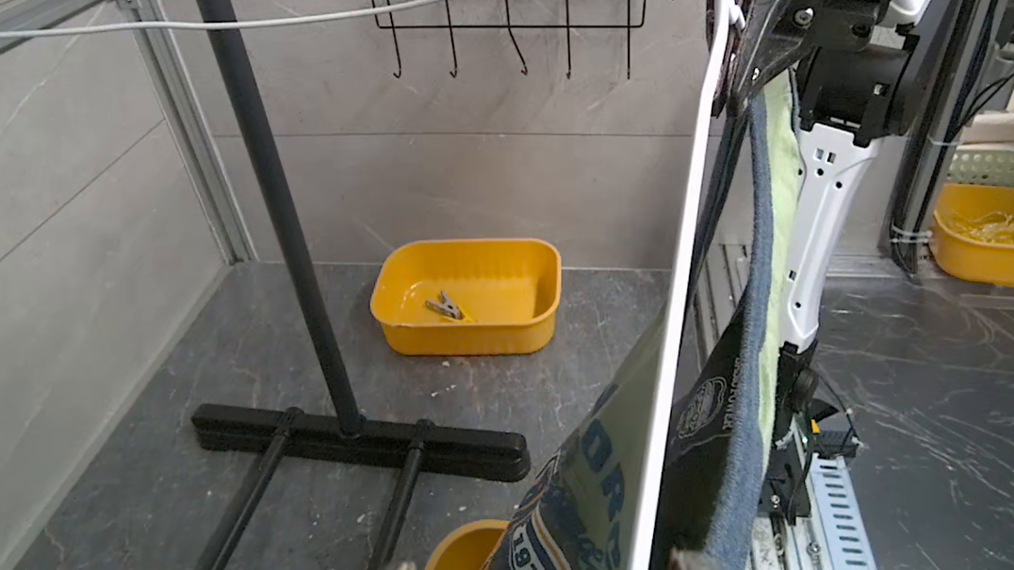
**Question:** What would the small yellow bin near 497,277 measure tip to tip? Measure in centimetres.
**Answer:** 25.6 centimetres

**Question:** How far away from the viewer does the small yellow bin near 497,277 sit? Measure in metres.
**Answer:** 0.929 metres

